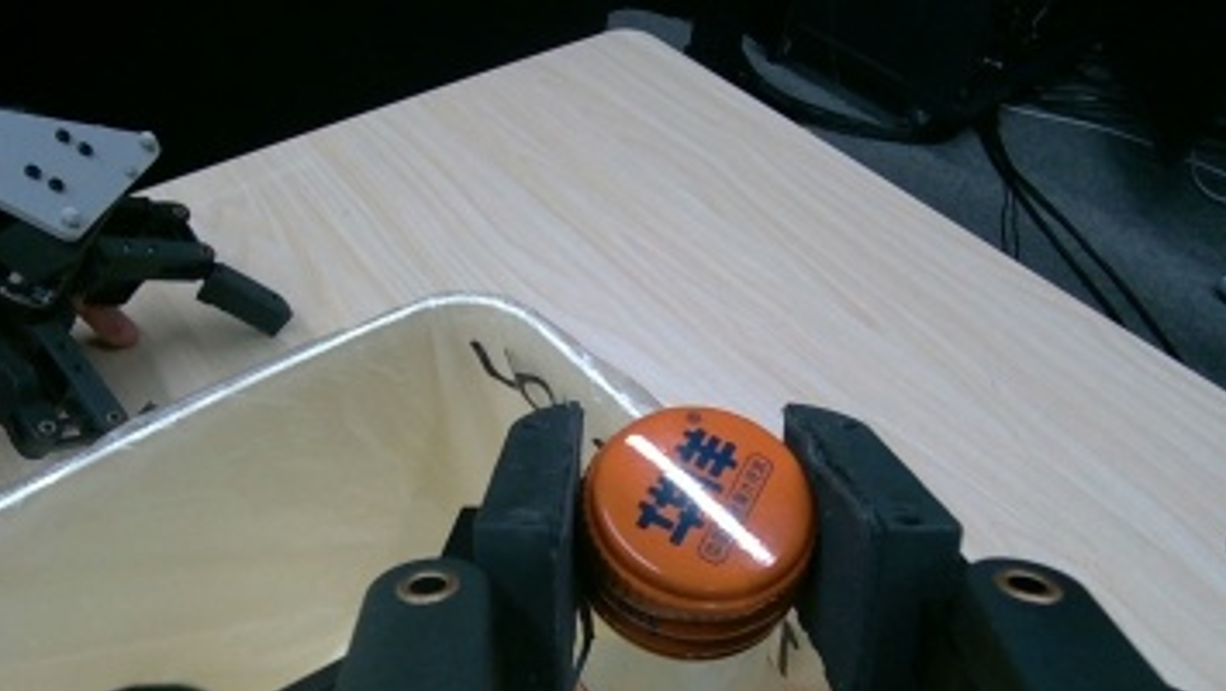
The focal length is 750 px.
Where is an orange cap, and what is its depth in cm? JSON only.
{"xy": [695, 492], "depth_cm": 8.6}
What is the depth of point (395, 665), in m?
0.06
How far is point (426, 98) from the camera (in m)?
0.52
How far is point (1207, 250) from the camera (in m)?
1.45
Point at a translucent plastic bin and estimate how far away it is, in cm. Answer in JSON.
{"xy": [177, 561], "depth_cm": 19.2}
